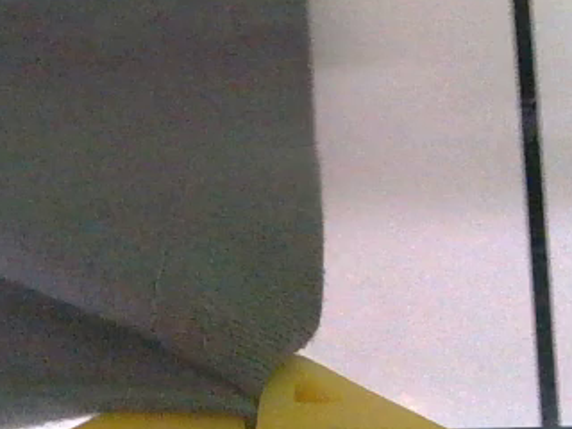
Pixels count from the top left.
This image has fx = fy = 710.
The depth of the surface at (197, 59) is 14.5 cm.
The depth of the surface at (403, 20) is 14.7 cm.
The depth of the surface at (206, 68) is 14.5 cm.
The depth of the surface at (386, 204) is 15.4 cm.
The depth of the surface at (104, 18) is 14.3 cm.
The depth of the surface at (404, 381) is 16.0 cm.
